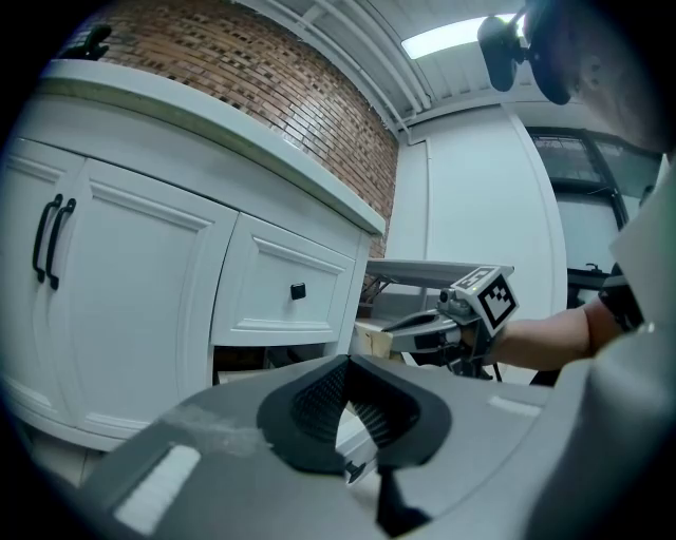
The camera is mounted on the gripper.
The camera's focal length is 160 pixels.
**Question:** Which has the larger depth value, the surface at <326, 271> or the surface at <407, 283>?
**Answer:** The surface at <407, 283>.

**Question:** Could you estimate how far the surface at <248, 160> is from the camera?
**Answer:** About 215 mm.

**Question:** Let me know the depth of the surface at <289, 316>.
**Answer:** About 301 mm.

**Question:** Which is nearer in depth, the surface at <270, 251> or the surface at <222, 287>?
**Answer:** The surface at <222, 287>.

**Question:** What distance separates the surface at <269, 239> from the camera?
**Answer:** About 257 mm.

